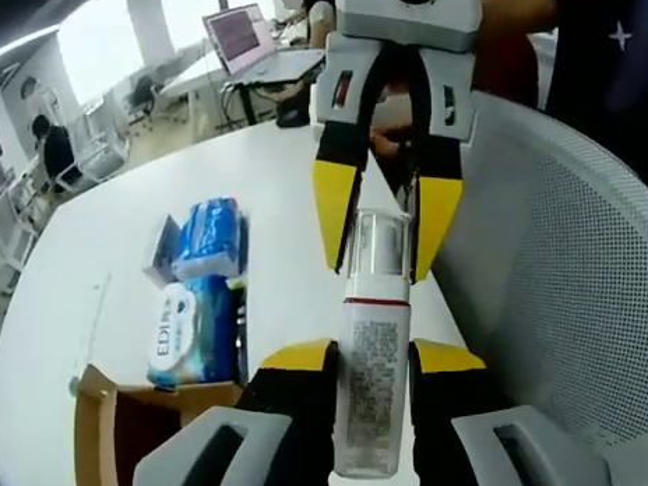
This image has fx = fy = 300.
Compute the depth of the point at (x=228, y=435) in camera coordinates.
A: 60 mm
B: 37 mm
A
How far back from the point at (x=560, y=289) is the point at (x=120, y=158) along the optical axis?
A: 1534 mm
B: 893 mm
A
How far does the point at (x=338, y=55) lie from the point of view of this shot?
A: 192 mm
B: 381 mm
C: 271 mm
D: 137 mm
D
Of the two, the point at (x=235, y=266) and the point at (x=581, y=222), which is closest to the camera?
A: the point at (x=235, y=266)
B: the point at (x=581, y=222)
B
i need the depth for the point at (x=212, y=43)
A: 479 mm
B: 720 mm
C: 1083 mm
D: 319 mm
B
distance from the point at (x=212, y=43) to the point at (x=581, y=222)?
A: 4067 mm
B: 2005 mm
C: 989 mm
C
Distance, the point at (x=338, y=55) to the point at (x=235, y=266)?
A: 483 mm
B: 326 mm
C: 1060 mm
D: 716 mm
B
